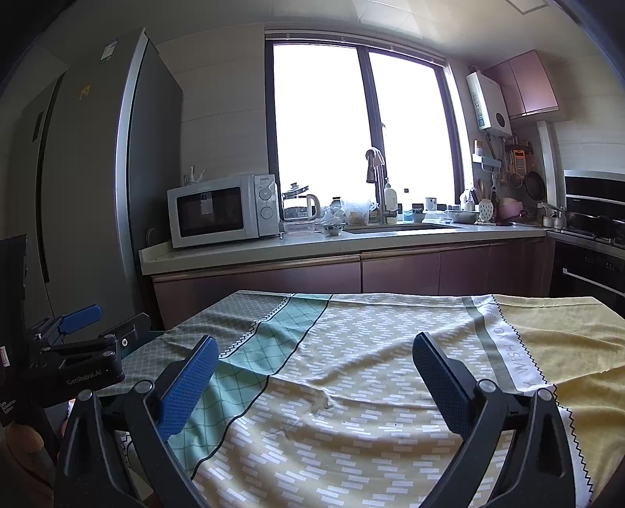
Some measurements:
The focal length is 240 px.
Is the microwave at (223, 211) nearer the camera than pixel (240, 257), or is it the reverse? Pixel (240, 257)
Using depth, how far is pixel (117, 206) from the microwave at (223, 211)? 41.6cm
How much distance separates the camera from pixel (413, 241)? 81.3cm
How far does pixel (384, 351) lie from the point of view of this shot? 29.4cm
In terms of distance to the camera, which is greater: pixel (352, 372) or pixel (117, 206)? Pixel (117, 206)
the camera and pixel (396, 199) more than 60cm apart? Yep
